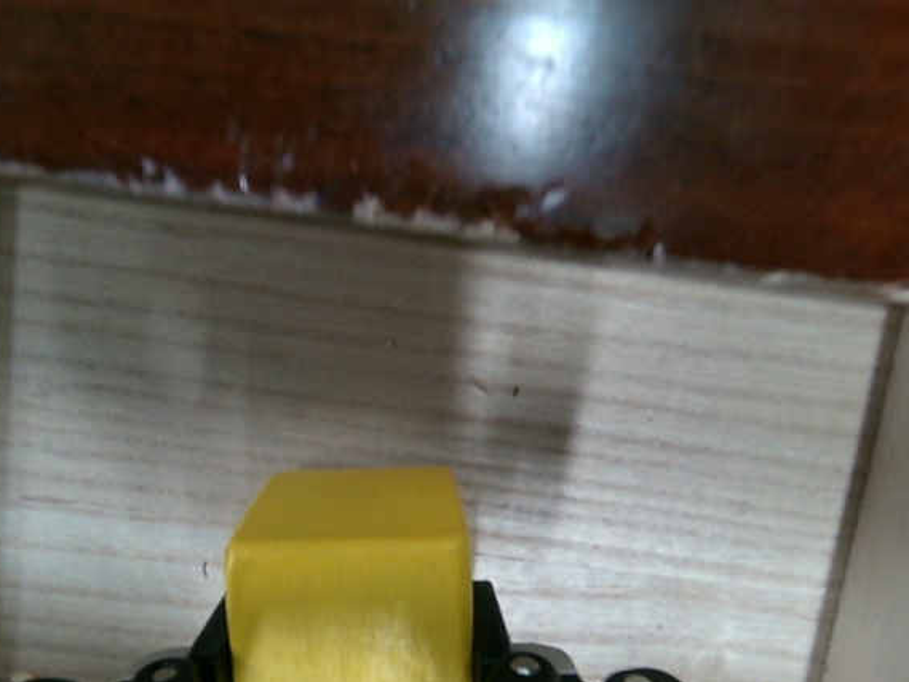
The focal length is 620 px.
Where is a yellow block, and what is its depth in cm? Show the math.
Pixel: (350, 567)
Edges: (228, 619), (469, 614)
Size in the image = √((469 − 228)² + (619 − 614)²) = 241 px
Actual size ≈ 4.8 cm
Depth = focal length × actual size ÷ size in the image = 620 × 4.8 ÷ 241 = 12.3 cm
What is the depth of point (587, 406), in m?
0.168
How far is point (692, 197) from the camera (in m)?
0.078
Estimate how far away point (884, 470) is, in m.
0.165
